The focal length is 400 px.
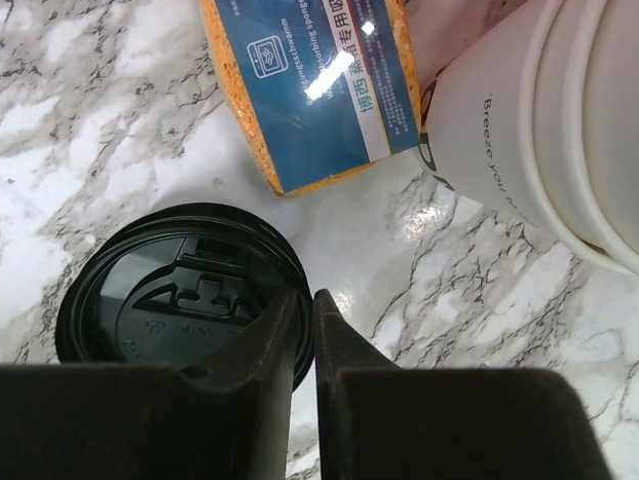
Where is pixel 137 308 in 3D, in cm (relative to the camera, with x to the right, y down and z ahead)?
(-7.2, 2.7, 15.9)

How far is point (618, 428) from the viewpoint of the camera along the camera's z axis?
0.256 meters

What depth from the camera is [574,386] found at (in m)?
0.244

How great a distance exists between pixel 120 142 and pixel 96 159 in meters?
0.014

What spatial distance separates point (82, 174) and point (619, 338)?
310 mm

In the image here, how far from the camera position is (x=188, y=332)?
164 millimetres

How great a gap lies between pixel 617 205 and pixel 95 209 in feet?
0.636

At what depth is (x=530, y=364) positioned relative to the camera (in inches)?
9.30

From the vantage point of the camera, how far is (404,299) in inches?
8.50

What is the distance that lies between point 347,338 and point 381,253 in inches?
4.67

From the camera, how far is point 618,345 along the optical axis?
24.2 cm

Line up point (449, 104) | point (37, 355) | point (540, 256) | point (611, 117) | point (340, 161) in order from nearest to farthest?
1. point (611, 117)
2. point (449, 104)
3. point (340, 161)
4. point (37, 355)
5. point (540, 256)

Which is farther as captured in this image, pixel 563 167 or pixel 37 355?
pixel 37 355

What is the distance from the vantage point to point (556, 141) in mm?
81

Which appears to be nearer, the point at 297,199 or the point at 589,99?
the point at 589,99

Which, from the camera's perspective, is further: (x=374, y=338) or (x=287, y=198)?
(x=374, y=338)

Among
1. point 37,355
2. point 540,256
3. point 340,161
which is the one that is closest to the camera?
point 340,161

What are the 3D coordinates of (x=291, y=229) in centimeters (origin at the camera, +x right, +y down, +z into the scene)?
(-1.4, -0.5, 19.9)

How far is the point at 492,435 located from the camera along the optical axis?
0.100 ft

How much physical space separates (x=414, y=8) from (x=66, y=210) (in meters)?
0.185

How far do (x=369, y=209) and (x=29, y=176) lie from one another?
0.157 meters

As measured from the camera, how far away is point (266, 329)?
10.1 cm

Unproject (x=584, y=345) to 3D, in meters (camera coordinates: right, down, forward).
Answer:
(0.160, 0.064, 0.239)
